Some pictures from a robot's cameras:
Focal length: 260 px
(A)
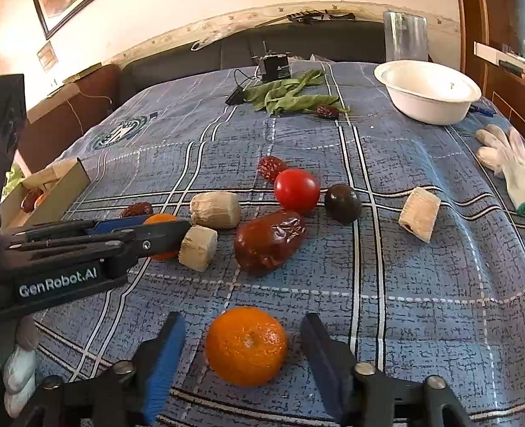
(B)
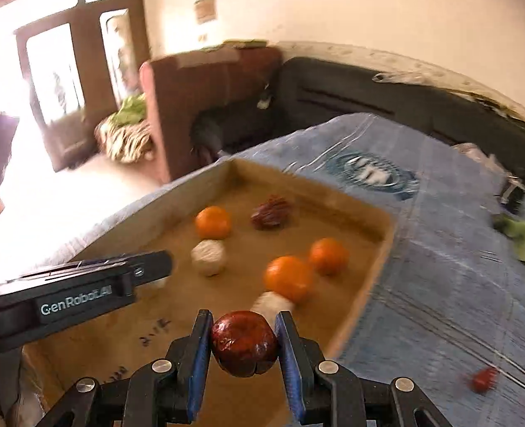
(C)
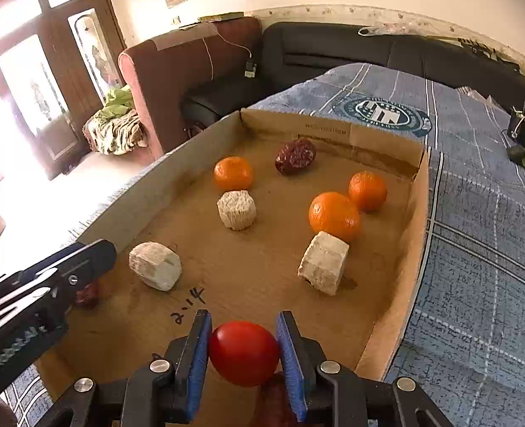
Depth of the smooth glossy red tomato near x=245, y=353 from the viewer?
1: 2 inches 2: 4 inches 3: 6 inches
2
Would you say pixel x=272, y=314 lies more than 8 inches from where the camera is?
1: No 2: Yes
1
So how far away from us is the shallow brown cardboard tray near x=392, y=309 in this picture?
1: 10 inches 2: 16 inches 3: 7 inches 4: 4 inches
4
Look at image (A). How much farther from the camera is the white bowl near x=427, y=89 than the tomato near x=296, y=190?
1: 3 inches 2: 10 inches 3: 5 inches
3
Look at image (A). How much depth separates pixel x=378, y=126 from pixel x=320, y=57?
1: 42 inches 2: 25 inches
2
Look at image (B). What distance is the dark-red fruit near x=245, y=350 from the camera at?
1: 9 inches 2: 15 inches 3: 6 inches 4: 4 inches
4
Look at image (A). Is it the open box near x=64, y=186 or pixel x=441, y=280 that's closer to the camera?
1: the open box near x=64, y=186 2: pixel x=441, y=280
2
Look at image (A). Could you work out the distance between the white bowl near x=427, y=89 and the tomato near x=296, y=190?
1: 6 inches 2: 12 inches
2
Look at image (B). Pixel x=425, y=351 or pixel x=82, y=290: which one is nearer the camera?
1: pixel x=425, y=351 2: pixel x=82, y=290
2
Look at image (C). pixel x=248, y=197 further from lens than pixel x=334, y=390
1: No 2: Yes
2
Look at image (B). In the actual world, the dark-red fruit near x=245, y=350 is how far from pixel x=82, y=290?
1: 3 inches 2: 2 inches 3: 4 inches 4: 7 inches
1
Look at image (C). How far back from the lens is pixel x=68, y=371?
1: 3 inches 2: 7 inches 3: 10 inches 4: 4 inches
4
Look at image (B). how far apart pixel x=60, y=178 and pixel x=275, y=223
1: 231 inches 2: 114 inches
2
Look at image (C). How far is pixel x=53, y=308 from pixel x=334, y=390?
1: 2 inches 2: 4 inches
2
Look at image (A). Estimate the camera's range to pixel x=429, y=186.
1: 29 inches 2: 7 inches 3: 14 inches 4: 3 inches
2
